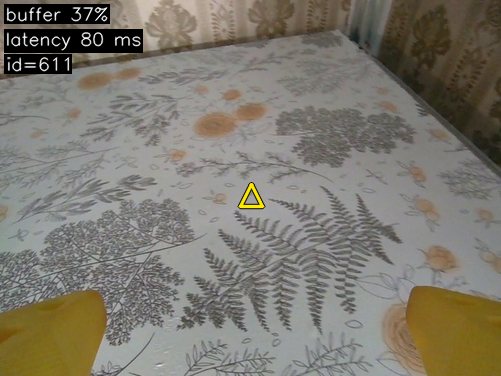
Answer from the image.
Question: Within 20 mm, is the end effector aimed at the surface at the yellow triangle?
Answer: No

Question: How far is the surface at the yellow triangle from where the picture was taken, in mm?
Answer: 245 mm

